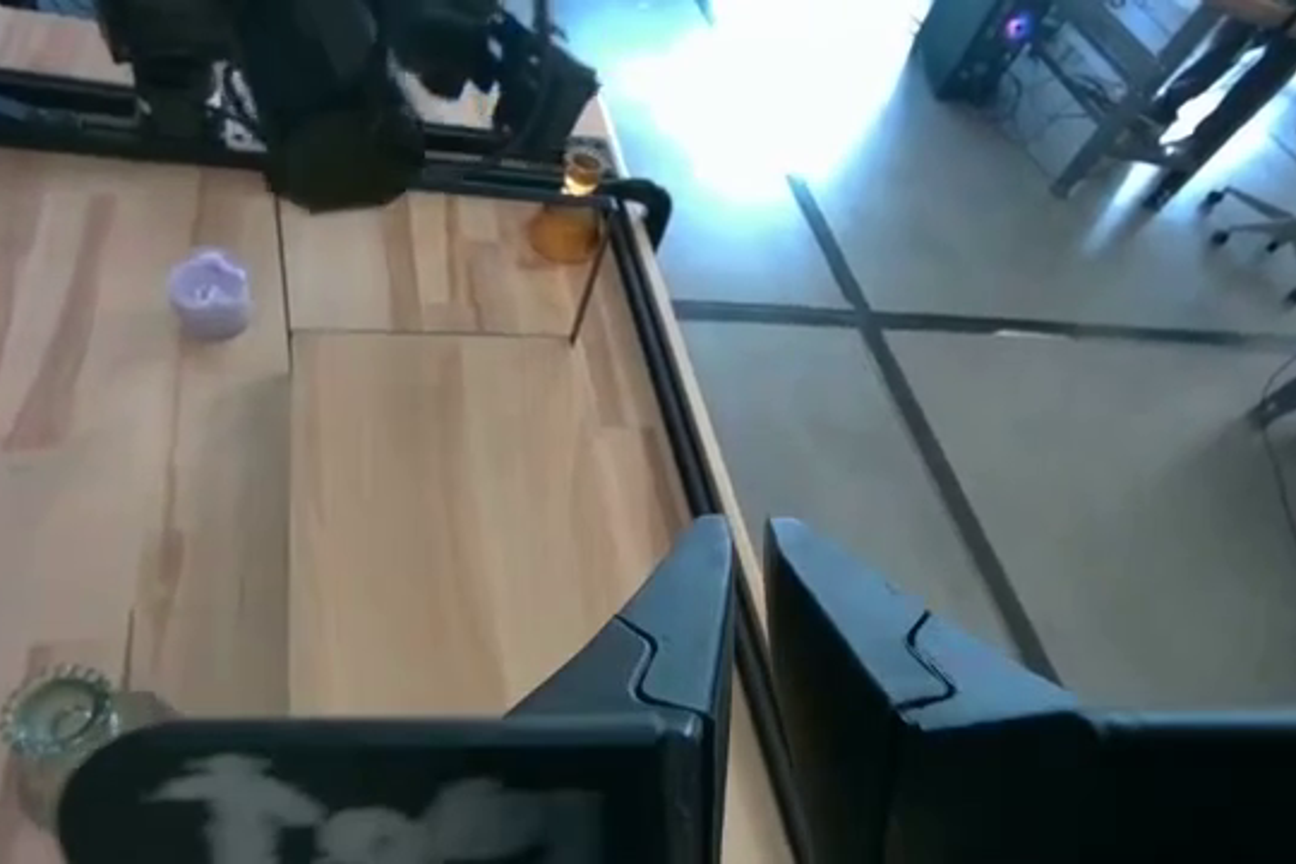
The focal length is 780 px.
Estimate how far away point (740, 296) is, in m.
2.13
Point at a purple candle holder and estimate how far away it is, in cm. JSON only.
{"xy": [210, 286], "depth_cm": 54.6}
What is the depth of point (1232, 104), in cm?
309.4
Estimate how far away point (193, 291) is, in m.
0.54
